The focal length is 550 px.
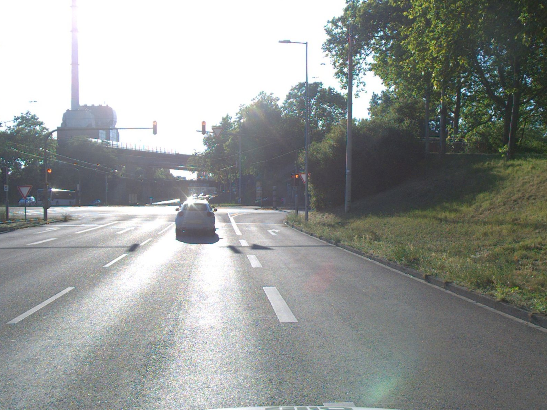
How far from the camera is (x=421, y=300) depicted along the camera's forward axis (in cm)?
899

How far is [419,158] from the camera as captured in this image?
4367 cm

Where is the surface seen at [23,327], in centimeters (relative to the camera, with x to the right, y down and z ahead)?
(-304, 142, 675)

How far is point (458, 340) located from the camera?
6.36 m

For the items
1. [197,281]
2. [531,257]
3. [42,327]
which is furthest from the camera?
[531,257]

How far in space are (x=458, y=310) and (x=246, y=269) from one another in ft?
18.2

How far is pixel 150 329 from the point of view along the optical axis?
261 inches

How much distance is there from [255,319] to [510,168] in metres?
22.8

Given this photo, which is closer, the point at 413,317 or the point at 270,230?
the point at 413,317

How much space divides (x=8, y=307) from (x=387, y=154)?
1218 inches

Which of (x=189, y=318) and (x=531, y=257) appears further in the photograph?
(x=531, y=257)

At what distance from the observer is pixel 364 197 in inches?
1480

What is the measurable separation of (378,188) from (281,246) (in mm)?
19764

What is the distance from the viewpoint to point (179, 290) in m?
9.51

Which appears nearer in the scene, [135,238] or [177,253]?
[177,253]

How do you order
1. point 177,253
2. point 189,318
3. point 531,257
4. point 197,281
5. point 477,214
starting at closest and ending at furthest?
point 189,318, point 197,281, point 531,257, point 177,253, point 477,214

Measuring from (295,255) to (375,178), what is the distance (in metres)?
22.5

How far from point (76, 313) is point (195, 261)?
6.40 meters

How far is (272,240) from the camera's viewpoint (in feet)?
71.2

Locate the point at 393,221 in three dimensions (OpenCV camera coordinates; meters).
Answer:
(5.30, 0.71, 24.37)

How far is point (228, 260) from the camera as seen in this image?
14.5 meters

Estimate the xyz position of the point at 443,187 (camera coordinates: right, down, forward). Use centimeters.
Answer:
(928, -93, 3004)

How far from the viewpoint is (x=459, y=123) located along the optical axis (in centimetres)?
5589
